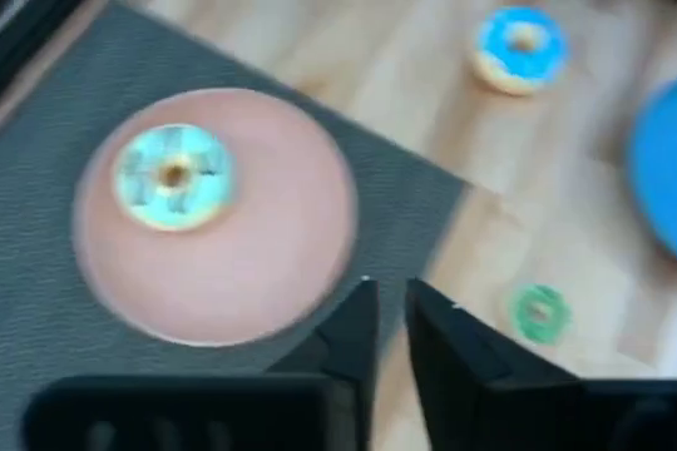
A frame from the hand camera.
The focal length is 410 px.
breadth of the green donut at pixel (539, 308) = 4 centimetres.
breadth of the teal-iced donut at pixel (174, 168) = 8 centimetres.
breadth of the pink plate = 20 centimetres.
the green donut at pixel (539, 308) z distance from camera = 31 centimetres.
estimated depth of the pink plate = 30 centimetres.
